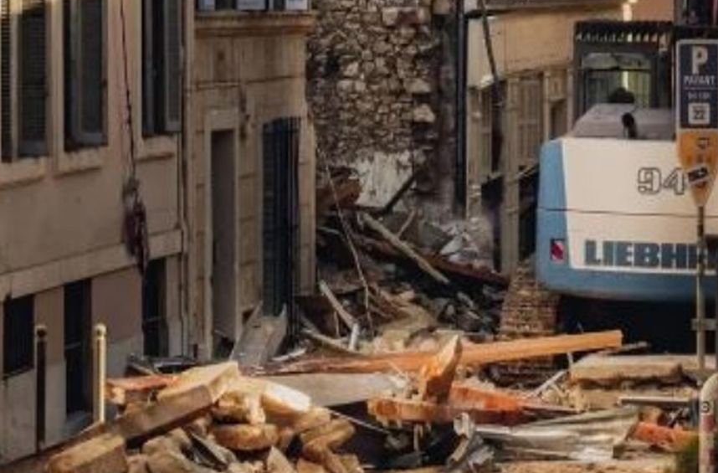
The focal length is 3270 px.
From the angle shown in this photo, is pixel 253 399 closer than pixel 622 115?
Yes

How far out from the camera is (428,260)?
37.5 metres

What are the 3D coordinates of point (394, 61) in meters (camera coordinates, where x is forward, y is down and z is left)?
(41.11, -2.20, -0.45)

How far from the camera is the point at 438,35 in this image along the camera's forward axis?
41348 millimetres

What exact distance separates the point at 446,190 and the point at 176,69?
12297 millimetres

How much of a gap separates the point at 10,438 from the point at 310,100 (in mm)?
16346

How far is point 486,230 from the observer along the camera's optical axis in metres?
42.7

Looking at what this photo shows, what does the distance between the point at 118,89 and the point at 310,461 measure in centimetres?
651

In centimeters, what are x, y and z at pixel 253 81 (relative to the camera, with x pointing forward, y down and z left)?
(3287, -156, 106)

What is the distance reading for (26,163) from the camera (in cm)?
2562

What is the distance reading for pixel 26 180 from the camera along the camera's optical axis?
25586 mm

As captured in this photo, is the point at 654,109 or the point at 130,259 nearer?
the point at 130,259

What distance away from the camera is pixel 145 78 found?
29.2 meters

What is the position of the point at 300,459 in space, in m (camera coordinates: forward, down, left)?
(22.65, 1.54, 0.41)

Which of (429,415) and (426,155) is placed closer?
(429,415)

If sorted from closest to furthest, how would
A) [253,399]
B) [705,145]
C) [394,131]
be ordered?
1. [253,399]
2. [705,145]
3. [394,131]

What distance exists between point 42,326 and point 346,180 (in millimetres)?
13434

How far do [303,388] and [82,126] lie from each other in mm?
3582

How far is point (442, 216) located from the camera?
41923 millimetres

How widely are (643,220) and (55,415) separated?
684cm

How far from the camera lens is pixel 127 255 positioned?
92.7 ft

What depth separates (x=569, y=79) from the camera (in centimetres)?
5027

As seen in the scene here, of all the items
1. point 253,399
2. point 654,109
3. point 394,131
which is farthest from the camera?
point 394,131
